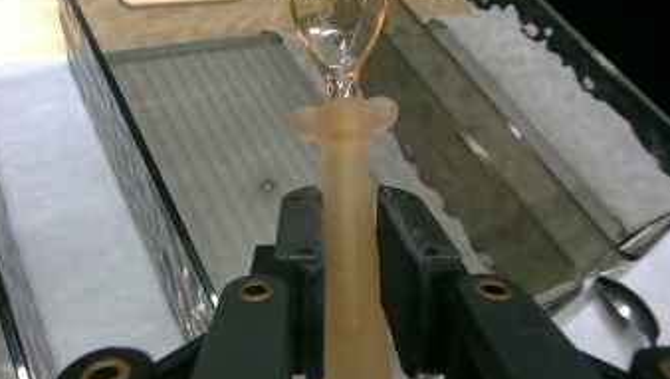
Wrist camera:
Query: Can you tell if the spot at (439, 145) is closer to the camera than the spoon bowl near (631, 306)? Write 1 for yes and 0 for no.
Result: 1
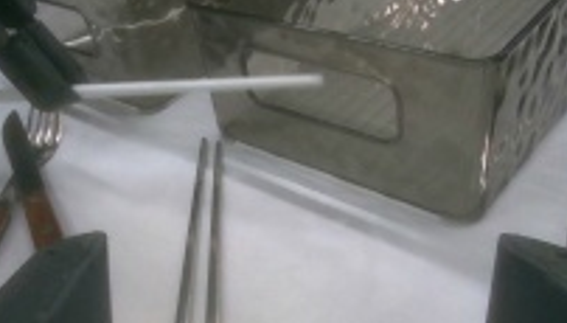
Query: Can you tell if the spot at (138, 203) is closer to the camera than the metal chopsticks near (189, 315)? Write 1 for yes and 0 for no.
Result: 0
